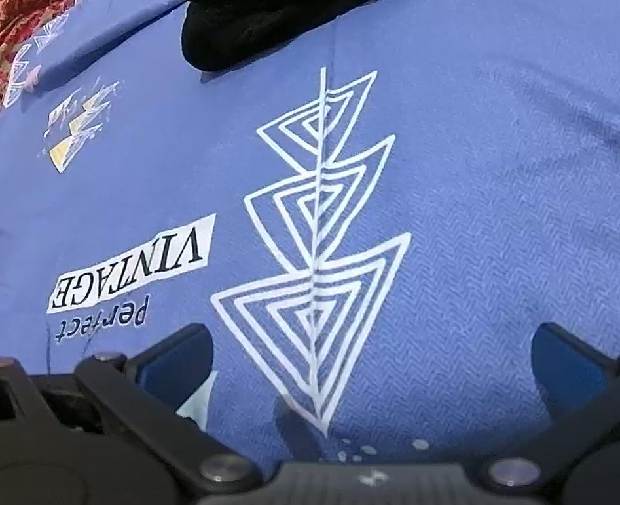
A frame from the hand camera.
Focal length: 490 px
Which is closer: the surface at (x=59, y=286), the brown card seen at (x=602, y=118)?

no brown card in this image

